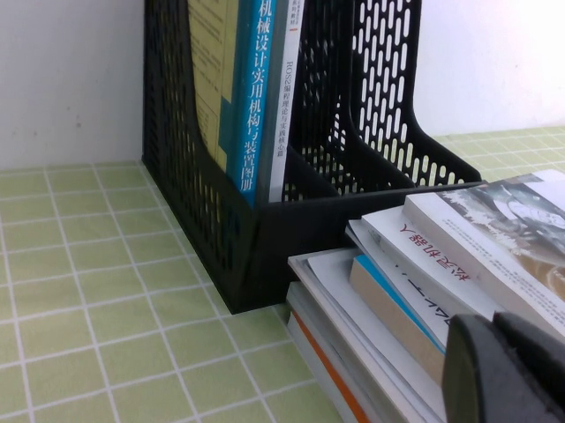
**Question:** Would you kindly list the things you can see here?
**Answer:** I can see several books standing upright in a black slotted holder, a stack of books and papers beside it, a green surface with a pale grid, a plain wall and part of a dark gripper.

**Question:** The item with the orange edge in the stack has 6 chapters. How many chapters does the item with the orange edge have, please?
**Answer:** 6 chapters.

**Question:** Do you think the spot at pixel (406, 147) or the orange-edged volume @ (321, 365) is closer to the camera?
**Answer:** the orange-edged volume @ (321, 365)

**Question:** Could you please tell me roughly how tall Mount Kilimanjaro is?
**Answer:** Mount Kilimanjaro rises about 5,895 metres above sea level.

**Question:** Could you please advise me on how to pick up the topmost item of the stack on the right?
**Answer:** Please grip it firmly by its spine and lift it slowly, so that the pages don't bend and the pile doesn't slide.

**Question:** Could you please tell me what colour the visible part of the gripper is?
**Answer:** It is black or dark grey.

